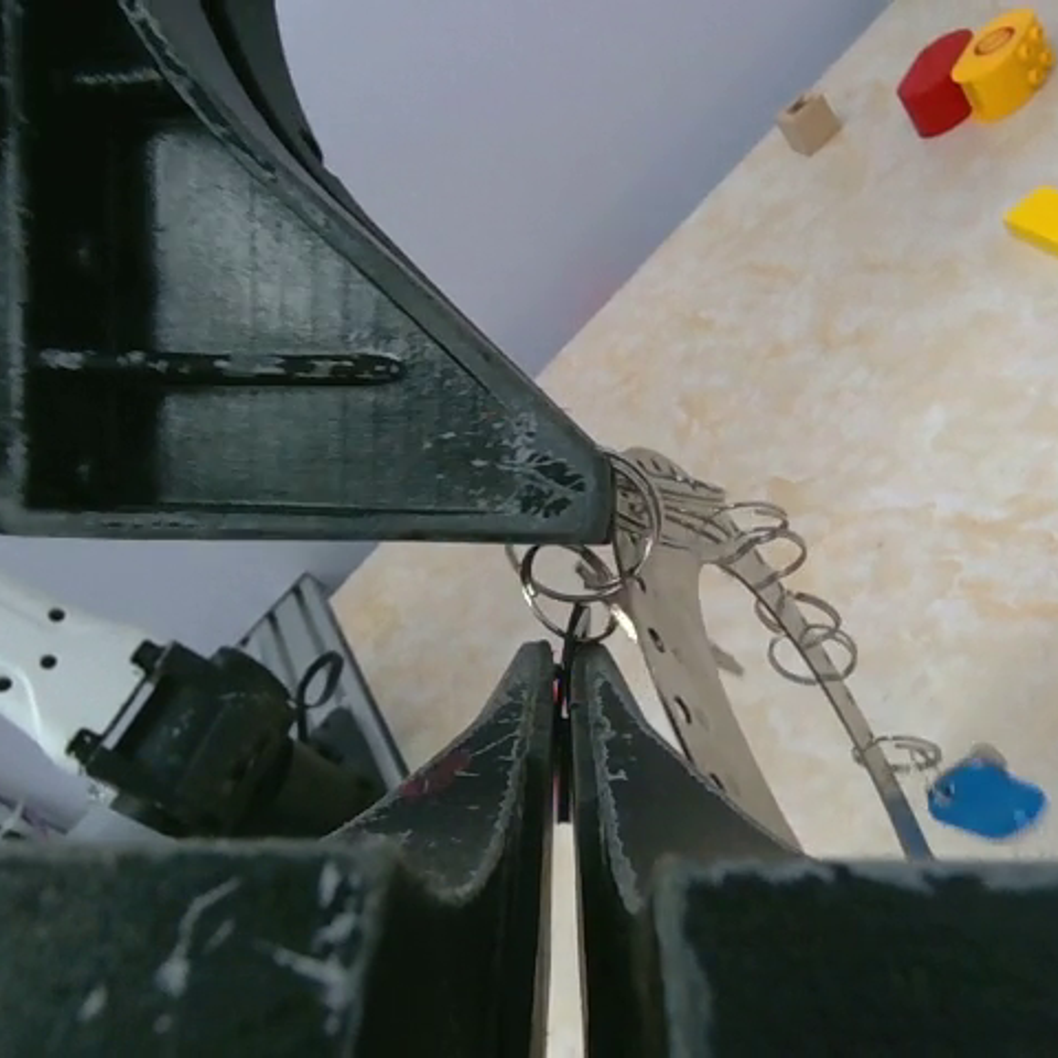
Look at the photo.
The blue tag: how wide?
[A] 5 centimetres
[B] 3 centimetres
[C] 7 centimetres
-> B
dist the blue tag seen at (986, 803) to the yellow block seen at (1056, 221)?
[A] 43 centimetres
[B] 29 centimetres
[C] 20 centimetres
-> B
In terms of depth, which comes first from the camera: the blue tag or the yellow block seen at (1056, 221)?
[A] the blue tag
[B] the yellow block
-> A
